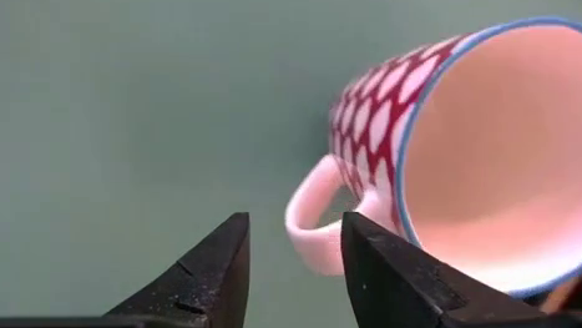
1. What's the depth of the handle at <317, 241> in this frame?
Options: 59 centimeters | 28 centimeters | 7 centimeters | 14 centimeters
14 centimeters
